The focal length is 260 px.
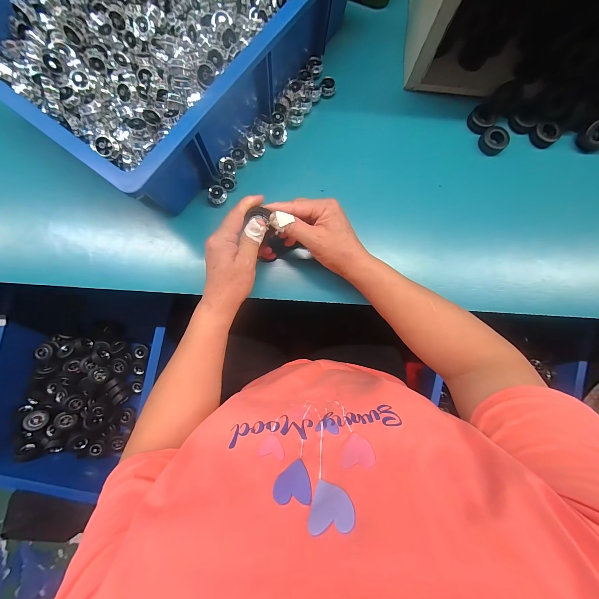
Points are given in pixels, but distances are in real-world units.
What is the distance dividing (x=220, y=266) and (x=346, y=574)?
258mm

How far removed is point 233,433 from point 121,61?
20.07 inches

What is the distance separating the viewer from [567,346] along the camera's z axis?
0.540 meters

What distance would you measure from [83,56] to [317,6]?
1.014 feet

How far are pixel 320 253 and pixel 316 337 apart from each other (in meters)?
0.318

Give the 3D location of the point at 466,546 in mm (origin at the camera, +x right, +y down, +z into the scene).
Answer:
(91, 135, 143)

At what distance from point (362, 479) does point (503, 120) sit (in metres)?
0.549

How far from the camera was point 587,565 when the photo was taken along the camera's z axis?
5.20 inches

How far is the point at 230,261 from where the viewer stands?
0.286m

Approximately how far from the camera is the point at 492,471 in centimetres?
18.1

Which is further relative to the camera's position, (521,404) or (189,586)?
(521,404)

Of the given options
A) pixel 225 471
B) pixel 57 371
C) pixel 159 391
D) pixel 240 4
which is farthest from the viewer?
pixel 57 371

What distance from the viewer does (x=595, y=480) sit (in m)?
0.173

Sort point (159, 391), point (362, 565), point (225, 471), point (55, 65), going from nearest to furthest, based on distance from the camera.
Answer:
point (362, 565), point (225, 471), point (159, 391), point (55, 65)

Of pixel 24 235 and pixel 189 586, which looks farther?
pixel 24 235

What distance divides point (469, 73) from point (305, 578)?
0.649m

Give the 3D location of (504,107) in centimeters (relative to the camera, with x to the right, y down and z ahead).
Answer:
(32.8, -30.7, 41.9)

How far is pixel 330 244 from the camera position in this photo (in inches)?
11.56

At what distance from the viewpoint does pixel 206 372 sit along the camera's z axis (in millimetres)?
299

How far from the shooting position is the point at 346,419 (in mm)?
233

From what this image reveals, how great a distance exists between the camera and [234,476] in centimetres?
19.0

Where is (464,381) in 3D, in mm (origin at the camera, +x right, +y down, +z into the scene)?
(182, 90, 289)

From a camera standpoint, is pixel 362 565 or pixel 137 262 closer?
pixel 362 565
